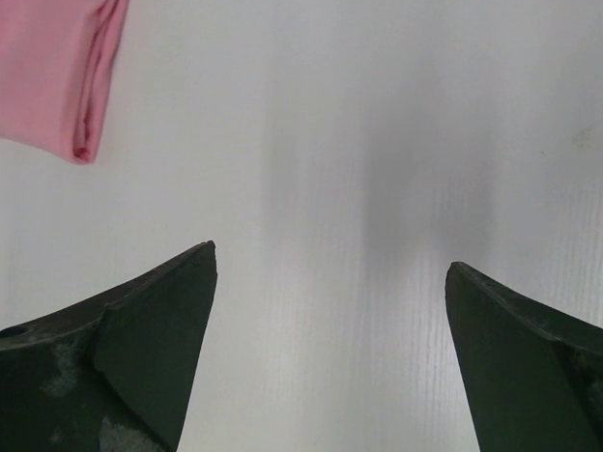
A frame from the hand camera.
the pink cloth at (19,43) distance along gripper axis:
0.296 m
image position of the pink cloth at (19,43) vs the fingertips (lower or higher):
higher
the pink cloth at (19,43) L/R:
left
